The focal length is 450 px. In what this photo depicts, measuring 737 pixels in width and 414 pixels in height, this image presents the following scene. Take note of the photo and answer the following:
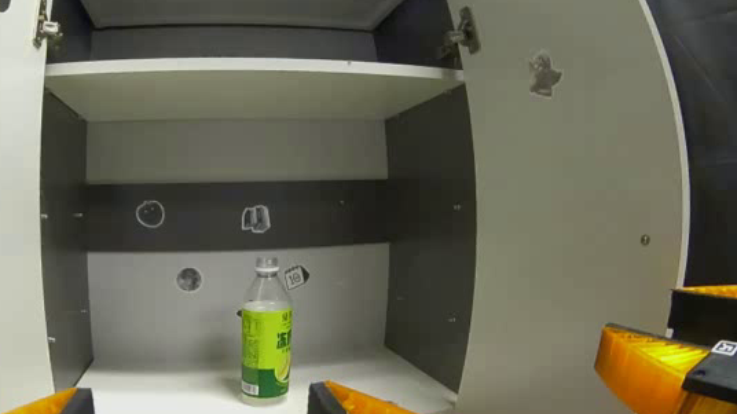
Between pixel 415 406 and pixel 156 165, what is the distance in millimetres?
550

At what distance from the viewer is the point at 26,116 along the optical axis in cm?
30.4

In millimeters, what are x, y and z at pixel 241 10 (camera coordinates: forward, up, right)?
(599, 347, -175)

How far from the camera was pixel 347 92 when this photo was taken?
1.843 feet

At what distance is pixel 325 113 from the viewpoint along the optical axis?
0.670m

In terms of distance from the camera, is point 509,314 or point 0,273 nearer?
point 0,273

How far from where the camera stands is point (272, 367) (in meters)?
0.505

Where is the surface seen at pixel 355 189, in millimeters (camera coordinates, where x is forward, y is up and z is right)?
(743, 34, -21)

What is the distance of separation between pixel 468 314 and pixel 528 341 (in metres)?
0.127

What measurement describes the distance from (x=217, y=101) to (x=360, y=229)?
341mm

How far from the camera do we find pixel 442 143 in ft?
1.954

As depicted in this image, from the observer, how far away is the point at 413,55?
62.6 centimetres

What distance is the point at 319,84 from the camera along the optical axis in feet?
1.680

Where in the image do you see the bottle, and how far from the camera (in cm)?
[266,351], 50.0 cm

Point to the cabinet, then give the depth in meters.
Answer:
[255,83], 0.485 meters

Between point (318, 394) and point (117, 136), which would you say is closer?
point (318, 394)

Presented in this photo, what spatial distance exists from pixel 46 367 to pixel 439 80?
1.890ft

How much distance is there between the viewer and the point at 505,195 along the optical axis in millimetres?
466

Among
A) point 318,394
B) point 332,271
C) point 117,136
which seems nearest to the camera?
point 318,394
